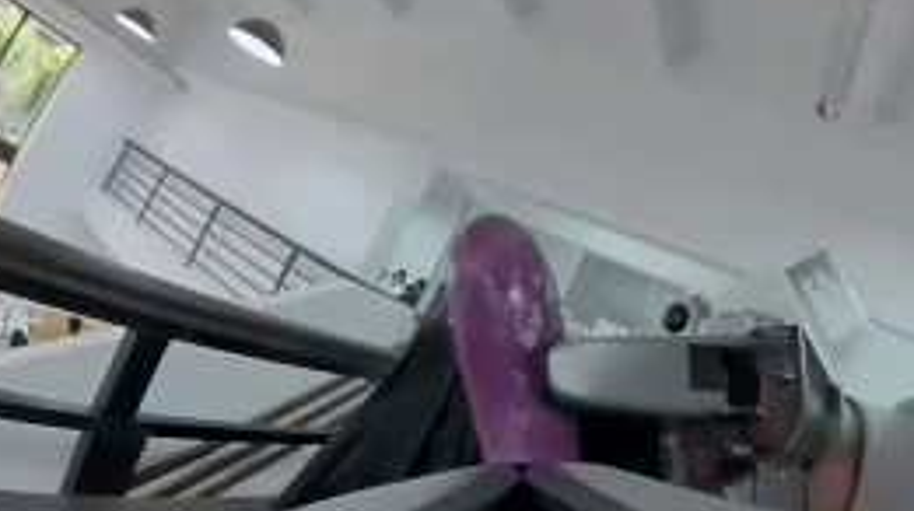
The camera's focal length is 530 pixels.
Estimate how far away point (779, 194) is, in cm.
344.8
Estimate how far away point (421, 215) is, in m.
5.380
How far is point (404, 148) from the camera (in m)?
4.868
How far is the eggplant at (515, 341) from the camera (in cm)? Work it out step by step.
Real span ≈ 3.9 cm
Edge pixels: (456, 351), (557, 334)
Span in pixels = √((557 - 456)² + (351 - 334)²) = 102 px
Distance from the camera = focal length · real span / span in pixels = 530 · 3.9 / 102 = 20.3 cm
